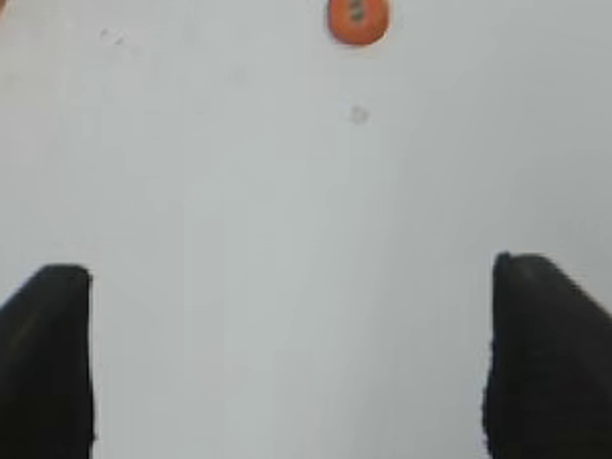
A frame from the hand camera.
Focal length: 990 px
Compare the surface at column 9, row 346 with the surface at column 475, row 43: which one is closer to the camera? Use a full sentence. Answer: Weighing the surface at column 9, row 346 against the surface at column 475, row 43 for camera distance, the nearer is the surface at column 9, row 346.
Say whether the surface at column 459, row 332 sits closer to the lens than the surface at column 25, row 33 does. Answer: Yep.
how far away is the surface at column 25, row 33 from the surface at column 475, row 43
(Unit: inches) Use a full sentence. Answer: Going straight from the surface at column 475, row 43 to the surface at column 25, row 33 covers 8.5 inches.
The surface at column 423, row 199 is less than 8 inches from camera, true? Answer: Nope.
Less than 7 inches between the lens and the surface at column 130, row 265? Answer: Nope.
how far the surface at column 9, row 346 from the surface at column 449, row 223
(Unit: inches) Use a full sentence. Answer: Measured point to point, the surface at column 9, row 346 and the surface at column 449, row 223 are 13.0 inches apart.
